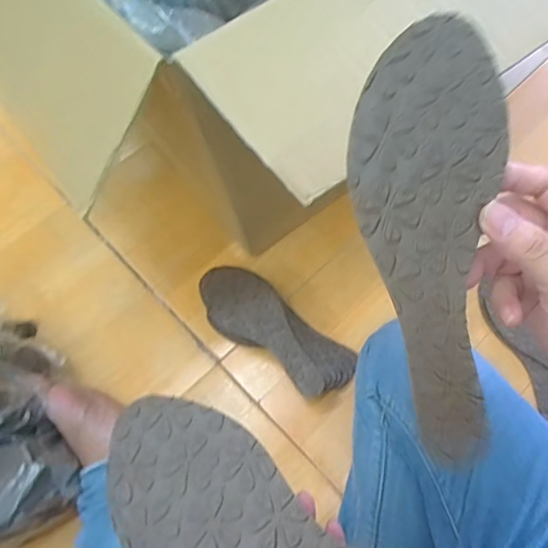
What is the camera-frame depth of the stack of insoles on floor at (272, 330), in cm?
66.7
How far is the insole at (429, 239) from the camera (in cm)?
24.8
